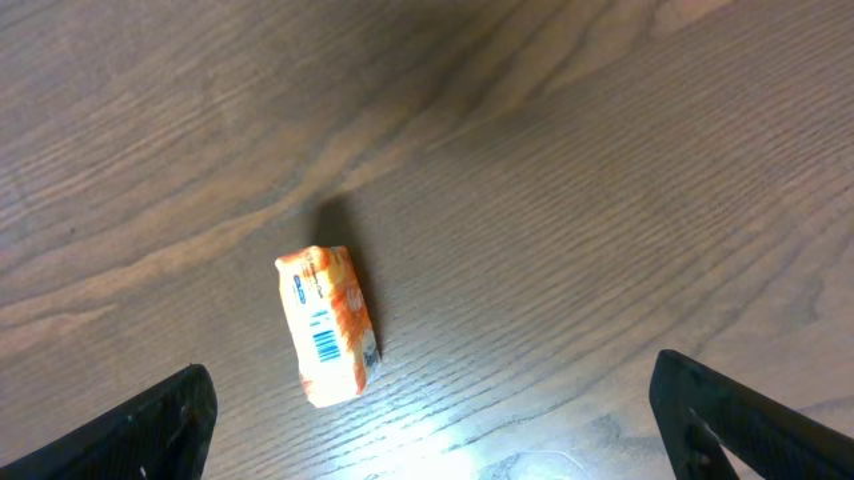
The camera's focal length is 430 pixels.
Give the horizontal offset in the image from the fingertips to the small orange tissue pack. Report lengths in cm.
Left: 4.5 cm.
